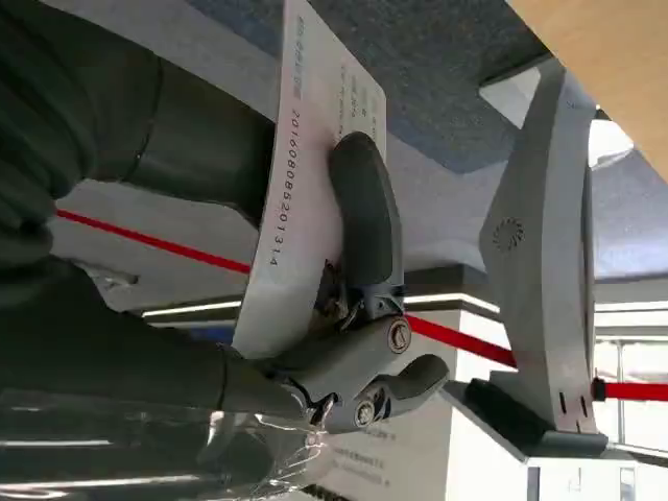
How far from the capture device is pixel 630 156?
1.679 m

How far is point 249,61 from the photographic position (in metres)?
1.480

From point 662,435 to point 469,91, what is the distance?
2896 millimetres

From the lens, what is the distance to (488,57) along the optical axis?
1257mm

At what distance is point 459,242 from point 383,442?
5.053ft

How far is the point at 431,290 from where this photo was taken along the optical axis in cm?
326.9

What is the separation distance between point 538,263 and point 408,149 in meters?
0.854

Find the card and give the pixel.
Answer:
(305, 177)

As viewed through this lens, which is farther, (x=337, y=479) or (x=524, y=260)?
(x=337, y=479)

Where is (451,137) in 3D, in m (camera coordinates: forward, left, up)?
(1.659, -0.440, 0.423)

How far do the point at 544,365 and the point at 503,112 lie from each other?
33.10 inches

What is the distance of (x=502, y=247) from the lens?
1185 mm

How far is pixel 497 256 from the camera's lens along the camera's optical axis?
3.900ft

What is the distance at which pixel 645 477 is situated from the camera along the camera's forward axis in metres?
2.846

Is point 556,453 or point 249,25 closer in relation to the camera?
point 556,453

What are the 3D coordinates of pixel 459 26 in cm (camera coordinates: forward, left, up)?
(117.1, -33.3, 59.3)

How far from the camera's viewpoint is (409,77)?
1.395 m

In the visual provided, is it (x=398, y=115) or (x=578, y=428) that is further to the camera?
(x=398, y=115)
